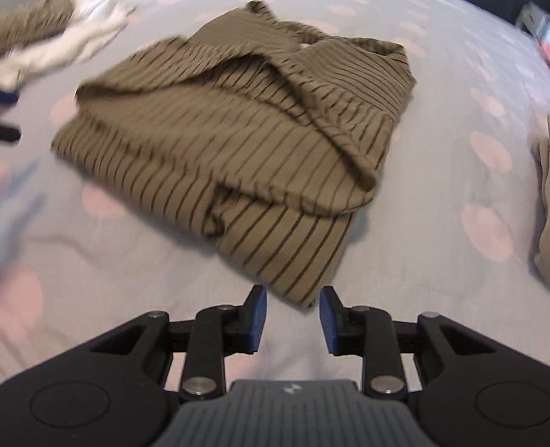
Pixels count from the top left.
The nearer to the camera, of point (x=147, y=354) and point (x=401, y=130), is point (x=147, y=354).
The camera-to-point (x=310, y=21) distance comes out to 51.6 centimeters.
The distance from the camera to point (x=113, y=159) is 25.7 centimeters.
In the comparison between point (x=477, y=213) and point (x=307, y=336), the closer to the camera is point (x=307, y=336).
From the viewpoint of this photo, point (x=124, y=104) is 28.8 centimeters away.
